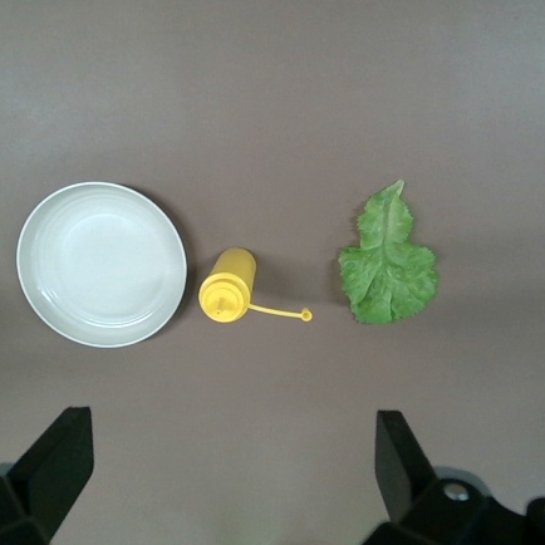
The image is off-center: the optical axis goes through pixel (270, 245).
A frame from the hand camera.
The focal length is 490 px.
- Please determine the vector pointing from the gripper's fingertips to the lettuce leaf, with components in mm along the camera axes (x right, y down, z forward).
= (150, -24, 408)
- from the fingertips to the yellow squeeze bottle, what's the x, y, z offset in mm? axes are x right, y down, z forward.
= (-31, -14, 272)
